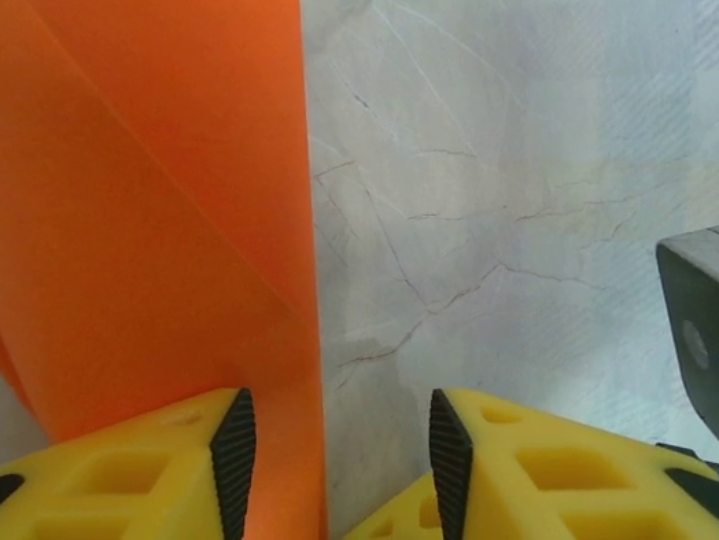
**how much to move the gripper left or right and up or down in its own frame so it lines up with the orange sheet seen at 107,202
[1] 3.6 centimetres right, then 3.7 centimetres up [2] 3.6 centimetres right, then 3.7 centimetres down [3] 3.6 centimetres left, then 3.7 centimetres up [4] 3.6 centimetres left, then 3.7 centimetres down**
3

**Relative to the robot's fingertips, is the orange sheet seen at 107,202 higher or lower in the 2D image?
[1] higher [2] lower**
1

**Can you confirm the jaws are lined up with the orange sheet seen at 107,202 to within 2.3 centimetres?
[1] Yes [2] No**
2

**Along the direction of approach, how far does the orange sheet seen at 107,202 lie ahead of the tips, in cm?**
0.7 centimetres

